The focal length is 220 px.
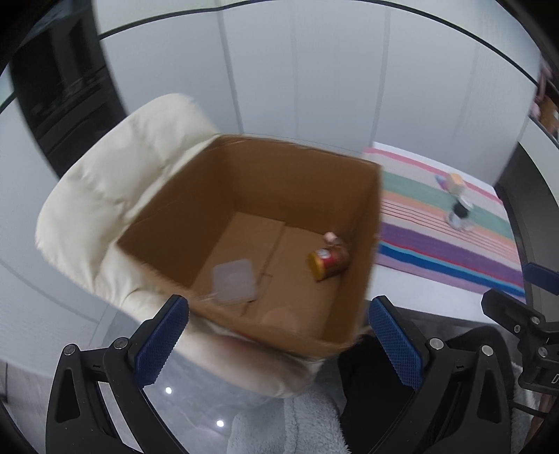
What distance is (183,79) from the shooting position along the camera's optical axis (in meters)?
0.77

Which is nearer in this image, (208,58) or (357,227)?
(357,227)

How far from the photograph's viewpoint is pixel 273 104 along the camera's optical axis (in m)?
1.16

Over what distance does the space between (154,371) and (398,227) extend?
0.49 m

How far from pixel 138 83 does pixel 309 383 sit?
1.09m

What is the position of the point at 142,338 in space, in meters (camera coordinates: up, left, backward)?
(-0.040, 0.053, -0.065)

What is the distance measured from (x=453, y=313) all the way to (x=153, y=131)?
76.5 cm

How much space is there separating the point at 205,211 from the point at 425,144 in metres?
1.21

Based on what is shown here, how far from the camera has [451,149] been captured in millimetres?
854

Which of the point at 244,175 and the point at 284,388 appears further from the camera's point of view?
the point at 244,175

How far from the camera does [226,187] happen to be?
0.45 meters

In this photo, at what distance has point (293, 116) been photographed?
1.18 meters

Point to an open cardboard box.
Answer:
(353,279)

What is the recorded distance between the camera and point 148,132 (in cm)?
39.4

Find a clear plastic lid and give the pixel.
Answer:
(235, 284)

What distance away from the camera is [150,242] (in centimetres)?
28.4

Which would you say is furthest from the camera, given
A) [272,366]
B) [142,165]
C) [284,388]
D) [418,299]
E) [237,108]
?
[237,108]

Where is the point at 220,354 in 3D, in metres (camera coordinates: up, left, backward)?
(-0.156, 0.075, -0.248)

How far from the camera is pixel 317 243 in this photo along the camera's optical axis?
469 millimetres

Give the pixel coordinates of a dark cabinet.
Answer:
(62,97)

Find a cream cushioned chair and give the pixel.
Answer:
(104,196)

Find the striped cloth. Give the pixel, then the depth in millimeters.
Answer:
(436, 223), 427 millimeters
